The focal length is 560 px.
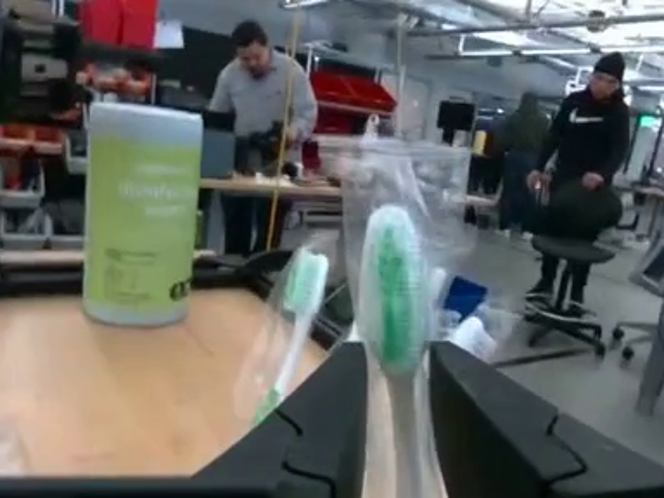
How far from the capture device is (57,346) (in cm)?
49.5

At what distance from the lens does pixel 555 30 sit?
5.233 metres

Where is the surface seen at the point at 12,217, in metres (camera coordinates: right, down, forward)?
(-1.112, -0.111, 1.967)

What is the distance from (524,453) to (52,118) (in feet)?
1.143

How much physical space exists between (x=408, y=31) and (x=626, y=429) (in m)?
4.154

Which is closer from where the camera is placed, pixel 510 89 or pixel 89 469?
pixel 89 469

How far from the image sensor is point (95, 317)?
55.5 cm

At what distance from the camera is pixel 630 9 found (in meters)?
4.849

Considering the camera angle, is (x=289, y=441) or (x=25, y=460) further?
(x=25, y=460)

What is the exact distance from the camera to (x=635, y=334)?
3.338m

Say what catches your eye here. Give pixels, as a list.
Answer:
- green toothbrush [391, 388]

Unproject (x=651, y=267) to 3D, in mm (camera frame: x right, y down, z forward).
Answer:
(1746, 100, 3020)

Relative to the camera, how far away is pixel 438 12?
524.0 centimetres

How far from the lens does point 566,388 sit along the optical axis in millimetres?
2526

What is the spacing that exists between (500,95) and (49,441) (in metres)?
5.603

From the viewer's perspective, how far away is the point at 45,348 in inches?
19.21

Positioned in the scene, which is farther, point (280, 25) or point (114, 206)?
point (280, 25)

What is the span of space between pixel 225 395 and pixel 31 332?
0.203 meters
